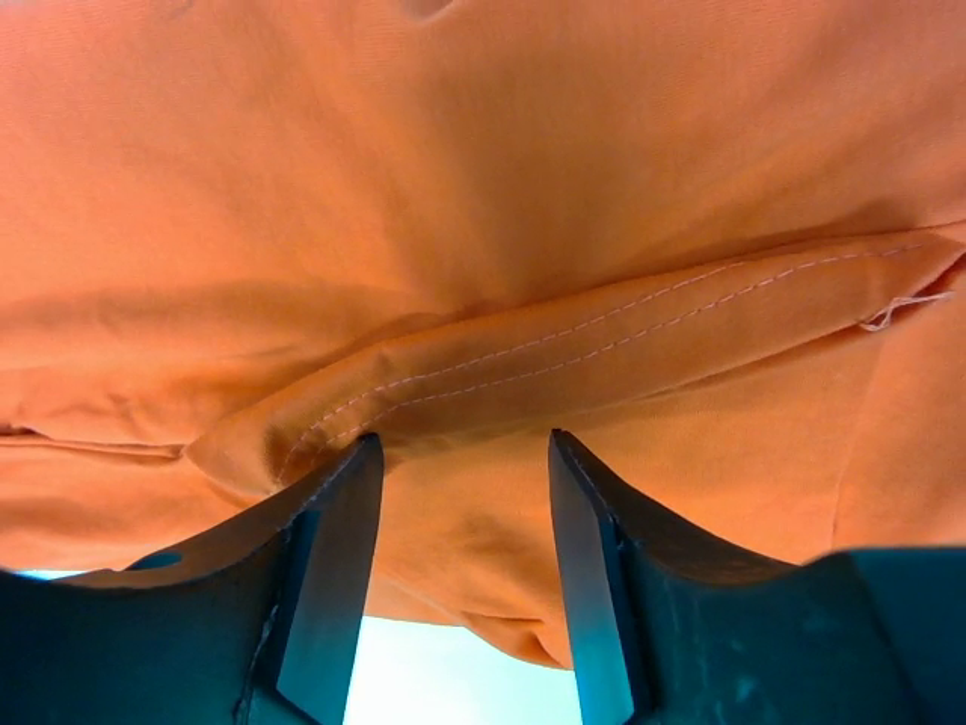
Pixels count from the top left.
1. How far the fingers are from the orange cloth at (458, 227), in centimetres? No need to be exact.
5
